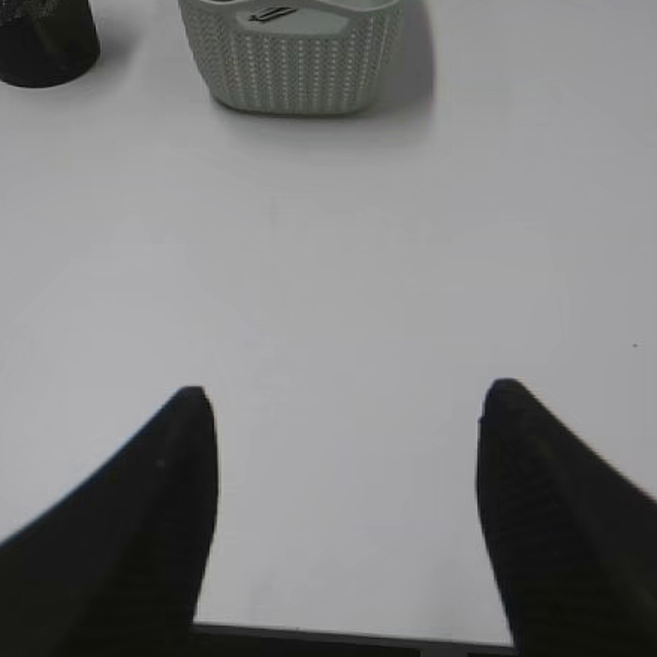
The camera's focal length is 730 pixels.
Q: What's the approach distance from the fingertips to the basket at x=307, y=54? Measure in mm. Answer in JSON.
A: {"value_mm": 371}
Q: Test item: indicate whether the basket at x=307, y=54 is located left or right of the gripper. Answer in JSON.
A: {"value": "left"}
